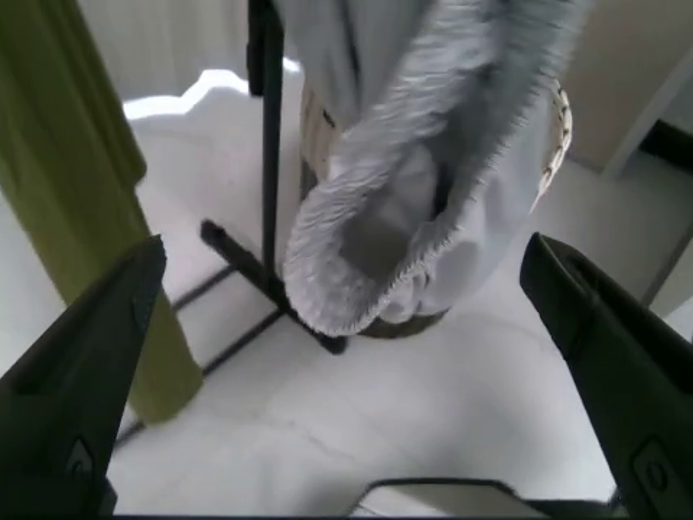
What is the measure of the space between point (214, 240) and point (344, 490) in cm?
53.6

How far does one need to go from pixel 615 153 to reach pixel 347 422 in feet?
3.396

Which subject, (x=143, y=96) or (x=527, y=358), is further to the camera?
(x=143, y=96)

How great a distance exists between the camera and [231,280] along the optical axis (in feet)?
3.064

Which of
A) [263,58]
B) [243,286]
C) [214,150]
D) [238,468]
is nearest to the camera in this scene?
[263,58]

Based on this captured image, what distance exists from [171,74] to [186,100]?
0.082m

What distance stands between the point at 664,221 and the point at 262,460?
113.2 centimetres

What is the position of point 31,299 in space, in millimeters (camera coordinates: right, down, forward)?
(-596, 75, 836)

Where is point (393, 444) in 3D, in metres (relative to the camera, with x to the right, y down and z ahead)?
(0.079, 0.314, 0.809)

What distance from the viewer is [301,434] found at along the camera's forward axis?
0.794 meters

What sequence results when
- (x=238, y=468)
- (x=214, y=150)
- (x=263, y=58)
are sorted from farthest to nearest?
1. (x=214, y=150)
2. (x=238, y=468)
3. (x=263, y=58)

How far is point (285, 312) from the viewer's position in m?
0.926

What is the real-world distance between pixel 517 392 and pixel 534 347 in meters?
0.111

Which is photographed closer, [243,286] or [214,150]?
[243,286]

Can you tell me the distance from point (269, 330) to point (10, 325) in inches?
18.54

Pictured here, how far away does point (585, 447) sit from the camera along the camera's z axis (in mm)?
849

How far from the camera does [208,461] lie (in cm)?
73.7

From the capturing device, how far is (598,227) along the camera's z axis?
119.3 cm

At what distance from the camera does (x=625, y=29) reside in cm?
113.1

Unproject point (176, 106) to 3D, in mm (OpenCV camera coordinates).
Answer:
(-469, -426, 1261)

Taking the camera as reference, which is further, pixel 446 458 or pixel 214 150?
pixel 214 150

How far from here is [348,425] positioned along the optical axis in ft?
2.677

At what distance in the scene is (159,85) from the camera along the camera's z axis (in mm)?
1216
